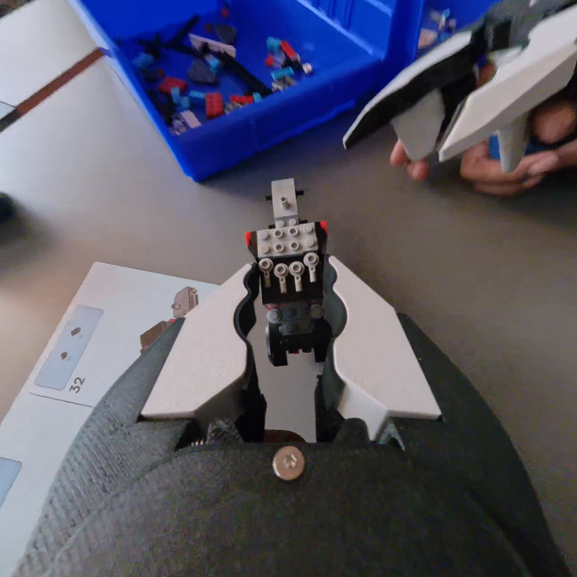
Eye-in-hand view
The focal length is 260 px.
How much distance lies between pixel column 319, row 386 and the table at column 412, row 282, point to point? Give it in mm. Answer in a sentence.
Going straight from pixel column 319, row 386 to the table at column 412, row 282 covers 106 millimetres.
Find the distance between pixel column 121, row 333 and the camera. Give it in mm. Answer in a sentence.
In camera coordinates, pixel column 121, row 333 has a depth of 178 millimetres.
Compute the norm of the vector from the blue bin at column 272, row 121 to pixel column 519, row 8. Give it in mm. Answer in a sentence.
The segment joining the blue bin at column 272, row 121 and pixel column 519, row 8 has a length of 160 millimetres.
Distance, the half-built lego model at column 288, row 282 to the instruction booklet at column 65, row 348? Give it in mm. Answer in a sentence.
Measured in 3D, the distance from the half-built lego model at column 288, row 282 to the instruction booklet at column 65, row 348 is 163 millimetres.
